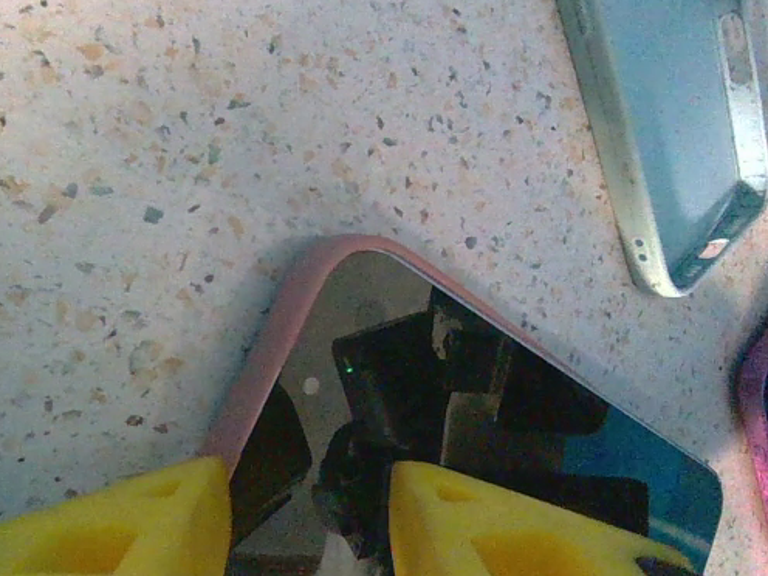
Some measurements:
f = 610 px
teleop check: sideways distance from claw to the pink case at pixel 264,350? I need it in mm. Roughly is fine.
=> 7 millimeters left
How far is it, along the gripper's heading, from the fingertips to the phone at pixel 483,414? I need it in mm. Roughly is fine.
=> 28 millimeters
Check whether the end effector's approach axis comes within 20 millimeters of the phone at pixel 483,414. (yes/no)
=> no
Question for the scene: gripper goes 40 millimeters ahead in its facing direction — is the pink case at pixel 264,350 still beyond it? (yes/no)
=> no
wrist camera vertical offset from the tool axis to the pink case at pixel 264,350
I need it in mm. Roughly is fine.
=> 15 millimeters up
